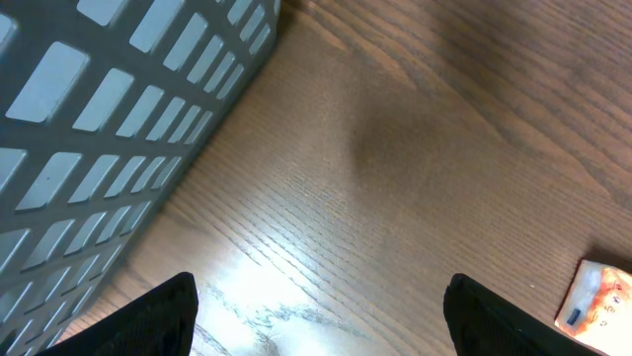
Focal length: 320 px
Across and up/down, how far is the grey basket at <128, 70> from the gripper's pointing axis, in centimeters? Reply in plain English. To center the grey basket at <128, 70> on the tool axis, the gripper moves 7.0 cm to the left and 5.6 cm up.
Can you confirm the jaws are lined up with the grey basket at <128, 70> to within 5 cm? no
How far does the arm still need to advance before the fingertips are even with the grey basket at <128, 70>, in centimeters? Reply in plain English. Measured along the approach axis, the fingertips are short of the grey basket at <128, 70> by 5.4 cm.
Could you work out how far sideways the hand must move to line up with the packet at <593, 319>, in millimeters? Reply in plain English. Measured left/right from the fingertips, the packet at <593, 319> sits 190 mm to the right.
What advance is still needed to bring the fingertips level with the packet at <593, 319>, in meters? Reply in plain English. Only counting the approach direction, the packet at <593, 319> is forward of the fingertip plane by 0.082 m.
